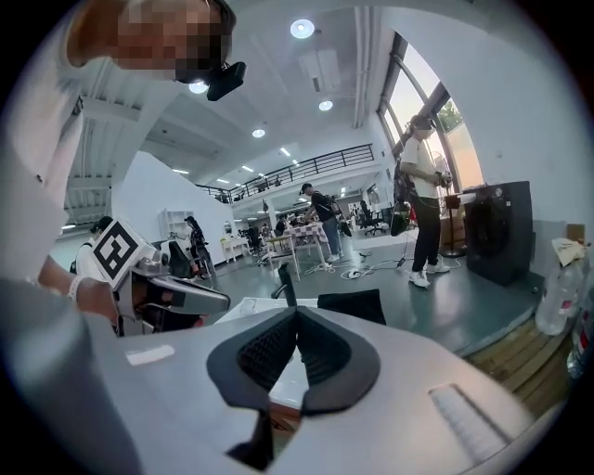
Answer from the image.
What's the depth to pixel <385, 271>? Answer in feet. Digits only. 5.3
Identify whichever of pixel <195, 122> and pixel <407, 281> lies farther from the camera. pixel <195, 122>
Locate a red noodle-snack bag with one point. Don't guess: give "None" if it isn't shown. None
